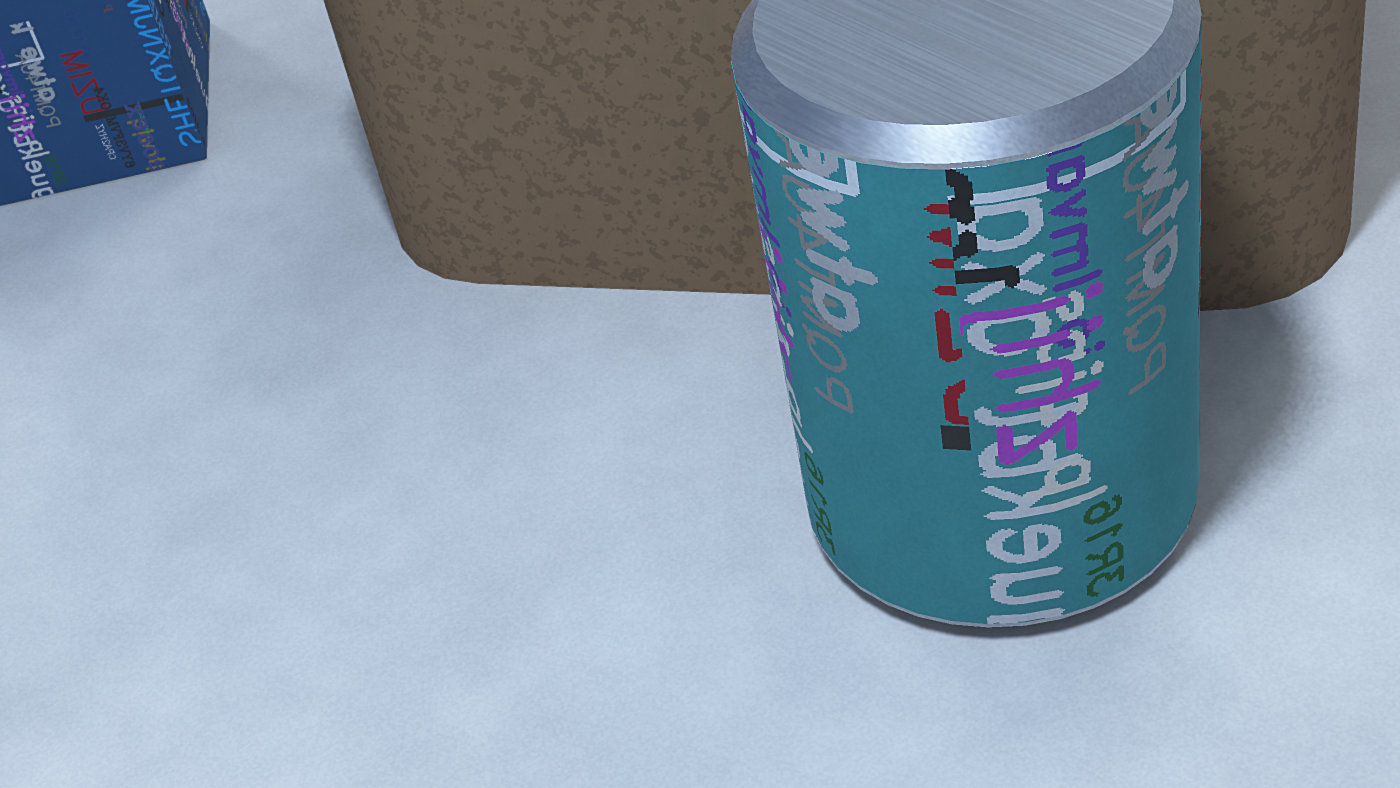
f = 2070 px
Q: From the camera's point of view, which is nearer: the spot at [1061, 107] or the spot at [521, 267]? Answer in JSON.
A: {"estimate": "spot at [1061, 107]"}
Q: distance from camera to the can at [984, 288] in millimeters? Answer in JSON.
A: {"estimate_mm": 318}
Q: The spot at [907, 55]: less than 100 millimetres from camera? Answer in JSON.
A: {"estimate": false}
Q: What depth would a depth sensor at the camera report for the spot at [192, 680] in millimeters? Answer in JSON.
A: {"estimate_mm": 396}
Q: For this image, determine the depth of the spot at [1366, 114]. In millimeters, please. Answer in JSON.
A: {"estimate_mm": 470}
Q: At what distance from the camera does the spot at [854, 268] appear in millimeters? Answer in JSON.
A: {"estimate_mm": 323}
Q: Quick one: depth of the spot at [1093, 493] in millimeters? Answer in JSON.
A: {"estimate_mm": 350}
Q: I'm wondering how far the can at [984, 288] is from the spot at [1093, 493]. In millimeters, please. Answer in JSON.
A: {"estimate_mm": 52}
